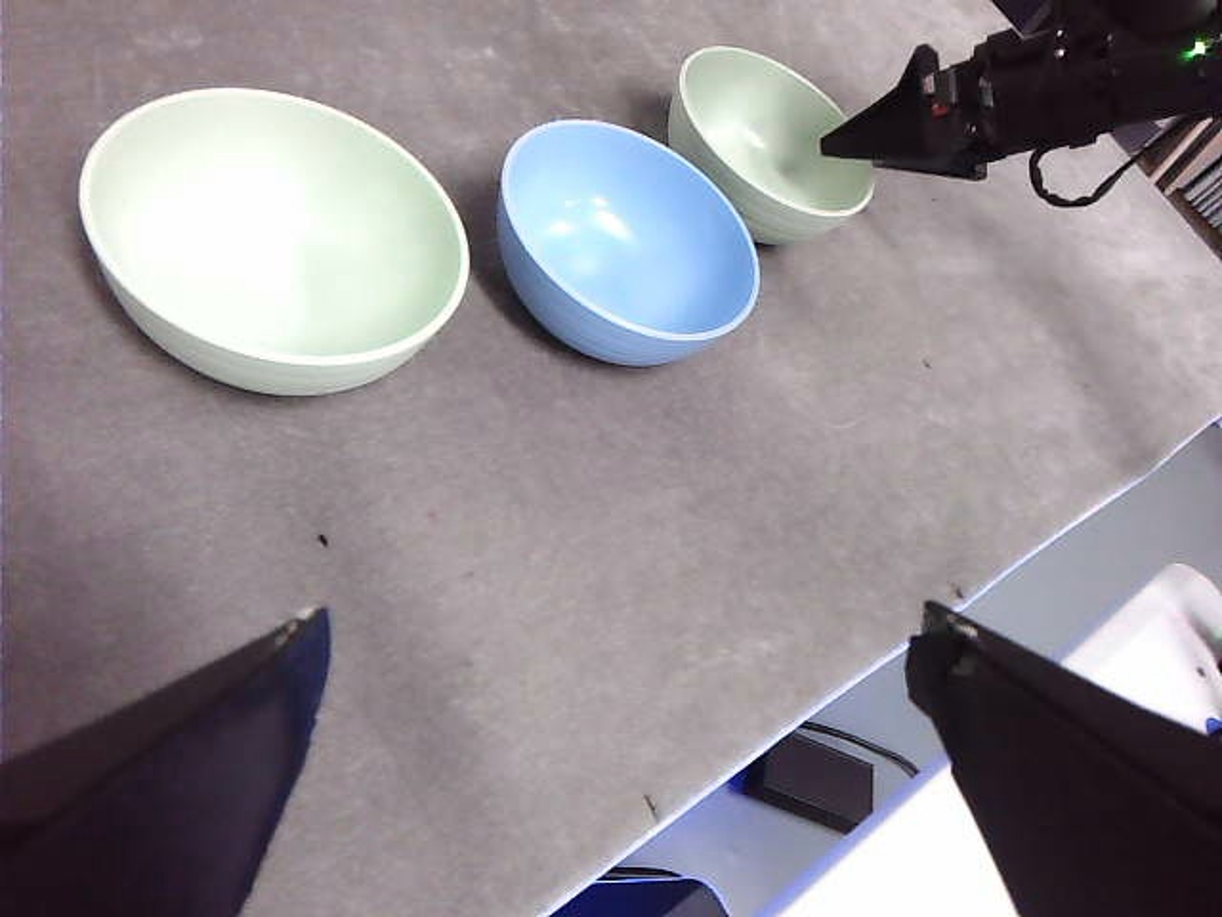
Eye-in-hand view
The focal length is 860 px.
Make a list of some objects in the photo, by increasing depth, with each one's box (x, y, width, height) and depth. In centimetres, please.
light green bowl: [80, 88, 390, 307]; 37.8 cm
blue bowl: [498, 120, 262, 247]; 47.4 cm
light green bowl: [668, 46, 206, 199]; 58.9 cm

